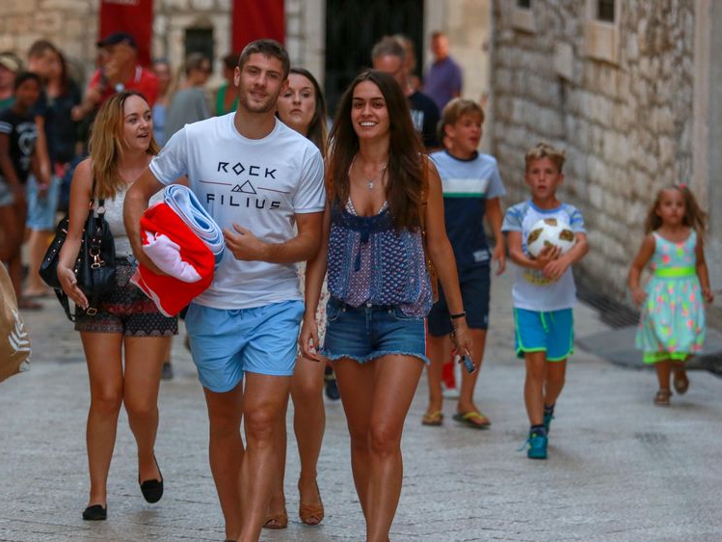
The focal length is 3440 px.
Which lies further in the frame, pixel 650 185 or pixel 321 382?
pixel 650 185

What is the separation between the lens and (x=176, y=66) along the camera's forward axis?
45760mm

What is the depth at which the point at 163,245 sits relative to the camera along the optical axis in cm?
1127

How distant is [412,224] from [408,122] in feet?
1.31

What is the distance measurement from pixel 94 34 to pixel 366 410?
3488 cm

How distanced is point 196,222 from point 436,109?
9.98 metres

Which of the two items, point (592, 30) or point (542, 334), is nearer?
point (542, 334)

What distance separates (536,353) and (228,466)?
4.60 m

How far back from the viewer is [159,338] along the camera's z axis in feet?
44.4

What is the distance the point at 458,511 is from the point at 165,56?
32401mm

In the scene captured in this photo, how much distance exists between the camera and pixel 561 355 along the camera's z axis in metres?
16.9

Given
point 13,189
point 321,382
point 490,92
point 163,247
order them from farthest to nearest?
point 490,92 → point 13,189 → point 321,382 → point 163,247

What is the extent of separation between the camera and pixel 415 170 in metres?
12.1

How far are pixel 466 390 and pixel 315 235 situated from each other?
6.30m

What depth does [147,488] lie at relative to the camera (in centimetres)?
1395

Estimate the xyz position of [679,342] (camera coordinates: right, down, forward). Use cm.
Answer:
(178, 40, 1921)

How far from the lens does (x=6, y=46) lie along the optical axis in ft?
153

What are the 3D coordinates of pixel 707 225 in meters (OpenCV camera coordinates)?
(2.41, -0.32, 23.98)

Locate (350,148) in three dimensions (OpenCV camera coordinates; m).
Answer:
(-0.04, -0.44, 12.39)

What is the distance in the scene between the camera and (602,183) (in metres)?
29.8

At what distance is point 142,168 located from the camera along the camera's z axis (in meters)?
14.2

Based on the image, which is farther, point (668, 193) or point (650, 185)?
point (650, 185)

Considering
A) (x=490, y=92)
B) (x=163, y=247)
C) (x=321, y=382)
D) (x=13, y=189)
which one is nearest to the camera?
(x=163, y=247)
